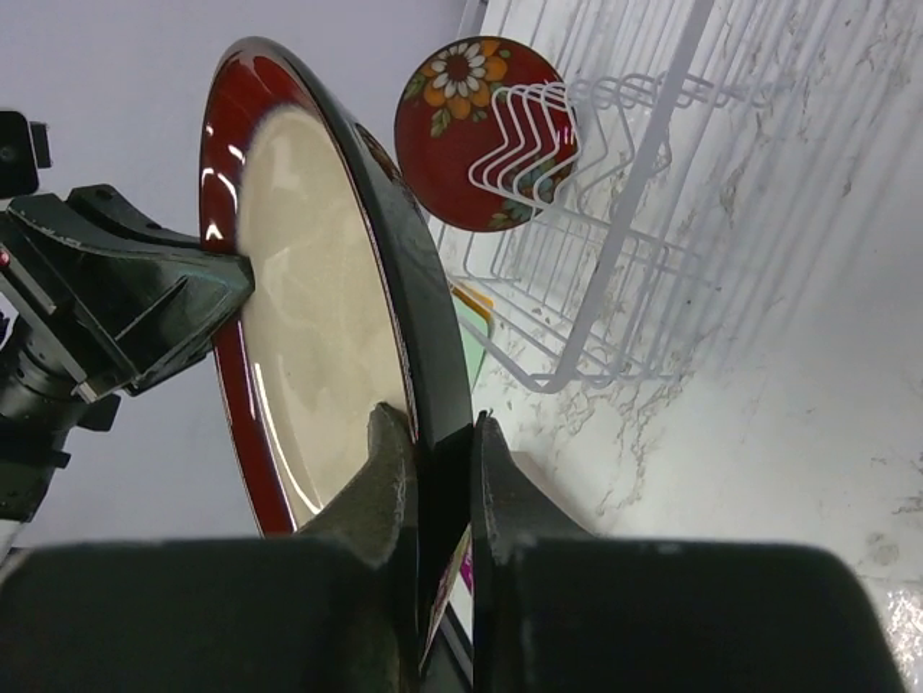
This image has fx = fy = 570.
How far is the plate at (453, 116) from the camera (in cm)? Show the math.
Actual span ≈ 15.9 cm
Edge pixels: (461, 41), (507, 229)
Apparent span = √((507 − 461)² + (229 − 41)²) = 194 px
Distance = focal length × actual span ÷ apparent span = 570 × 15.9 ÷ 194 = 46.7 cm
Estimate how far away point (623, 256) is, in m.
0.425
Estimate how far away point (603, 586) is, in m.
0.033
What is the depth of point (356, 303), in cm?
17.6
